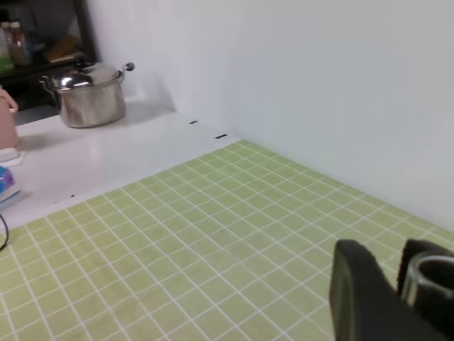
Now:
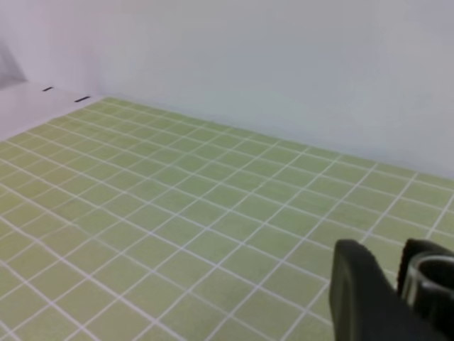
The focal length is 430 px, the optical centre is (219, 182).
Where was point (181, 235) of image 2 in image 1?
[301, 273]
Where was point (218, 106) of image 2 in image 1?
[336, 166]
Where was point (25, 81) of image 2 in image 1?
[175, 111]
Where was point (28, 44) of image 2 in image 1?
[184, 85]
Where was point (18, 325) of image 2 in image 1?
[195, 316]
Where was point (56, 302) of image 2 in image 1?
[218, 305]
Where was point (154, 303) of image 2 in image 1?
[282, 320]
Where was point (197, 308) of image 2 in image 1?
[312, 329]
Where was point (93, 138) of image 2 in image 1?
[234, 178]
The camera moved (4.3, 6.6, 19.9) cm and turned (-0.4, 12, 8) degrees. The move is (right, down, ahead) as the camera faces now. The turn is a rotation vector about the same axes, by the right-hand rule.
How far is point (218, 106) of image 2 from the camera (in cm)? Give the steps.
In image 1: (336, 166)
Lens distortion: small
With the camera's turn undone = (336, 166) rotated by (0.4, -12, -8) degrees = (240, 154)
Disparity in y = 154 - 106 = 48 px
Pixels from centre = 154 - 182 = -28 px
Depth = (focal length · move down - pixels from centre · move ahead) / disparity = (430 · 6.6 - (-28) · 19.9) / 48 = (2838 - (-557.2)) / 48 = 3395.2 / 48 = 70.7 cm
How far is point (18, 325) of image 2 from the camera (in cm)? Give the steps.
In image 1: (195, 316)
Lens distortion: small
With the camera's turn undone = (195, 316) rotated by (0.4, -12, -8) degrees = (122, 325)
Disparity in x = 122 - 18 = 104 px
Pixels from centre = 122 - 219 = -97 px
Depth = (focal length · move right - pixels from centre · move ahead) / disparity = (430 · 4.3 - (-97) · 19.9) / 104 = (1849 - (-1930.3)) / 104 = 3779.3 / 104 = 36.3 cm
